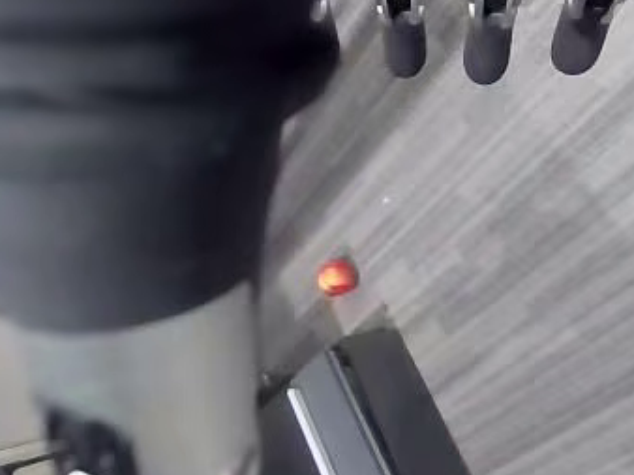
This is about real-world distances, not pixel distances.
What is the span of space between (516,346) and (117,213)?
2.369 ft

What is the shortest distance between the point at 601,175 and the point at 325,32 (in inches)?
25.03

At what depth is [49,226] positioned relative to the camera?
0.065m

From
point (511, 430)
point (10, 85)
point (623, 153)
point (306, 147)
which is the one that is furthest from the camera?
point (306, 147)

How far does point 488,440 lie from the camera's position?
0.770 meters

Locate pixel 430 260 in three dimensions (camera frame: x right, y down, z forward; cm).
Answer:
(16.1, 3.2, 80.0)

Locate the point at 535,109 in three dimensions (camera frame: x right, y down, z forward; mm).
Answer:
(267, -155, 658)

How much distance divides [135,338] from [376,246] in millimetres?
803

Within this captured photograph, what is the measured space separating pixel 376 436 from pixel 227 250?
785 millimetres

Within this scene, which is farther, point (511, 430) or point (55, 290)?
point (511, 430)

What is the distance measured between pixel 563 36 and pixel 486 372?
672 mm

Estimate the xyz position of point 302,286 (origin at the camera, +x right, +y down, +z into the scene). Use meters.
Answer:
(-0.021, 0.082, 1.005)

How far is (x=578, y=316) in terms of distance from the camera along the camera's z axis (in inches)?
25.52

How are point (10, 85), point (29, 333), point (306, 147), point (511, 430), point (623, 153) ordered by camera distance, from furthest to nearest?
point (306, 147)
point (511, 430)
point (623, 153)
point (29, 333)
point (10, 85)

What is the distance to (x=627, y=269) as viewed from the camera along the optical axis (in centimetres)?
60.1

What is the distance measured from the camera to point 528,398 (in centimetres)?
71.6

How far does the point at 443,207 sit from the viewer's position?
77.0 cm

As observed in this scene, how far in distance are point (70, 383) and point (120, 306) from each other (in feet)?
0.051

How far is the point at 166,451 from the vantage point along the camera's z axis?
89mm

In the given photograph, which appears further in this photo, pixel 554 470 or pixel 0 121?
pixel 554 470

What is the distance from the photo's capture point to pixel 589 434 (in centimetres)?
65.7

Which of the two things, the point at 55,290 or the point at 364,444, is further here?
the point at 364,444

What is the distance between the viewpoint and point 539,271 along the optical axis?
0.679 metres
